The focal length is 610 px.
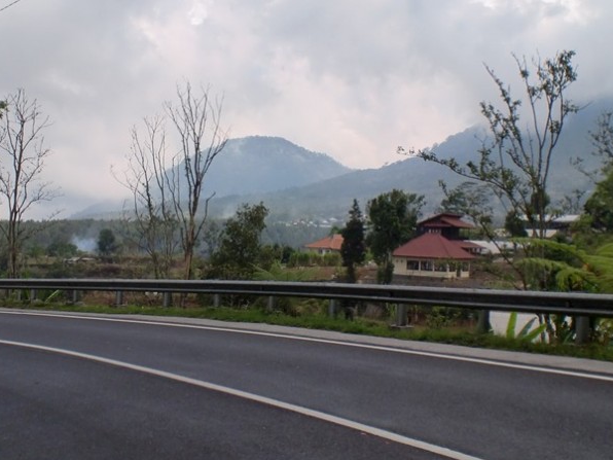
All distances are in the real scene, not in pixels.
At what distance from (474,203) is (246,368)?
9.09 metres

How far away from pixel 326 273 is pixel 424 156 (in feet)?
61.2

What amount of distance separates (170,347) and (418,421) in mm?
4872

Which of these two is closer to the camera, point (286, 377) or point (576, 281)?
point (286, 377)

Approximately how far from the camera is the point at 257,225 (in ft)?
69.2

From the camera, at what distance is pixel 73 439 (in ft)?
16.2

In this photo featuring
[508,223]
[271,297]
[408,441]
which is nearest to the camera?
[408,441]

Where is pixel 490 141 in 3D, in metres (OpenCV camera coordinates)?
(4.04, -1.95, 13.61)

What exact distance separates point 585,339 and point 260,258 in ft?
43.3

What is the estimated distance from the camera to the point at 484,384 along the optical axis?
6388 millimetres

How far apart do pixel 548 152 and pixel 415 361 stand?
6.58 metres

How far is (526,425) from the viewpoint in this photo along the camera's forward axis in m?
5.04

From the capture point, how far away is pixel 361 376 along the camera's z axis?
6.86 metres

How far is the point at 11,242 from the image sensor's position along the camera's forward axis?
23231mm

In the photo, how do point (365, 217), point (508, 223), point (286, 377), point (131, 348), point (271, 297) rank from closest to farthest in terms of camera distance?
1. point (286, 377)
2. point (131, 348)
3. point (271, 297)
4. point (508, 223)
5. point (365, 217)

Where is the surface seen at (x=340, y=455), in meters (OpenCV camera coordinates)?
(0.25, 1.62, 4.42)

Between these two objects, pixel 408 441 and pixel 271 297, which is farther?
pixel 271 297

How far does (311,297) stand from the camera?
11.7 metres

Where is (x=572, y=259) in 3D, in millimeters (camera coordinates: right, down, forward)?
(6027, 678, 14069)

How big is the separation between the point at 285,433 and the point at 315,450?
0.47 metres

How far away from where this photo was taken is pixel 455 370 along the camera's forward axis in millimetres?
7055

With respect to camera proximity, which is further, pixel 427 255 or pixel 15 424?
pixel 427 255

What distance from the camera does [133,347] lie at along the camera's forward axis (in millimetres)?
9124
